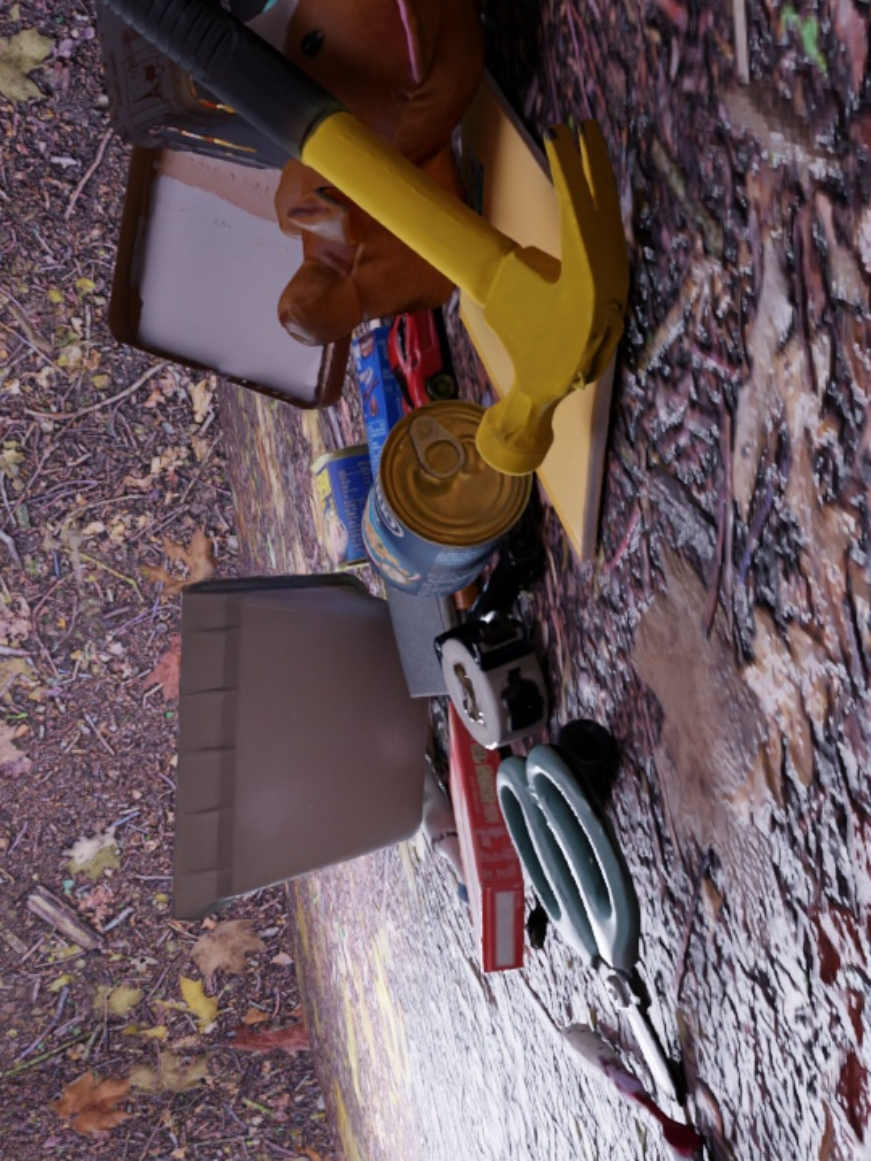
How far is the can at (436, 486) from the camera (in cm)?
76.6
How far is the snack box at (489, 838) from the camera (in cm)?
86.5
